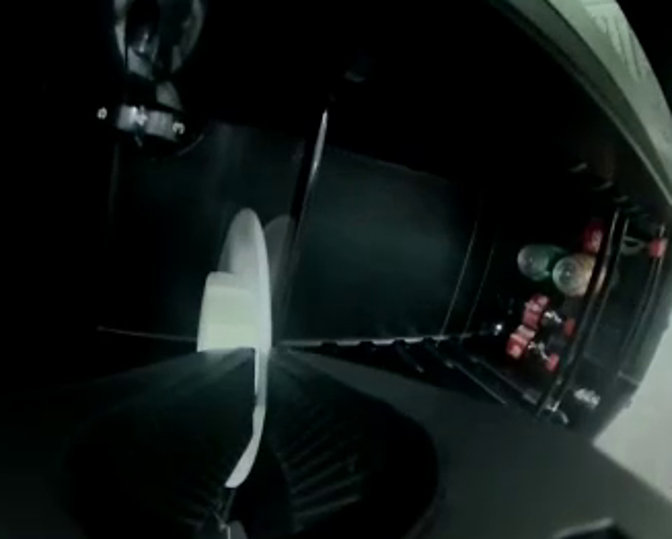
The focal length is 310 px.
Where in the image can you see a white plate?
(233, 278)

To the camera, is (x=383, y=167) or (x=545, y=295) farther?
(x=545, y=295)

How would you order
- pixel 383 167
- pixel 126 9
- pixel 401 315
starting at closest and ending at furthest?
pixel 126 9 → pixel 383 167 → pixel 401 315

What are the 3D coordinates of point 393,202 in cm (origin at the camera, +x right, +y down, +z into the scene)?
(8.0, -8.9, 42.3)

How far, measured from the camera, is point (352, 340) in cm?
50.5

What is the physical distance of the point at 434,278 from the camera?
0.519 meters

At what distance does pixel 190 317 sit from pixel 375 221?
0.271 meters

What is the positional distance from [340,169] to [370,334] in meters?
0.273

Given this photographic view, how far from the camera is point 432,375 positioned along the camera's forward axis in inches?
19.41

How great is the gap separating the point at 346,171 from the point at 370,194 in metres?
0.049

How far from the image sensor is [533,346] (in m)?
0.558

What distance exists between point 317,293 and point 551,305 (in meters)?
0.429

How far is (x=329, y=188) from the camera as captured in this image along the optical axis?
0.376 metres

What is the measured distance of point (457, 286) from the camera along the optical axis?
1.810 feet

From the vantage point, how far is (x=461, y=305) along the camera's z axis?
0.577m

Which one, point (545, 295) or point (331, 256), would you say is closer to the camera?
point (331, 256)

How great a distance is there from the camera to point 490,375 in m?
0.523

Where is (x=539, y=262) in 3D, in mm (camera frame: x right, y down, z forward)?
(336, -1, 493)
